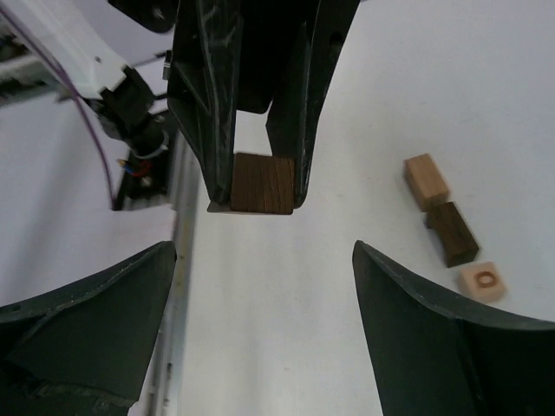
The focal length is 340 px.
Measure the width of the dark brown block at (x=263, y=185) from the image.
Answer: Approximately 29 millimeters.
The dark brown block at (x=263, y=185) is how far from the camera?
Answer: 155 millimeters or so.
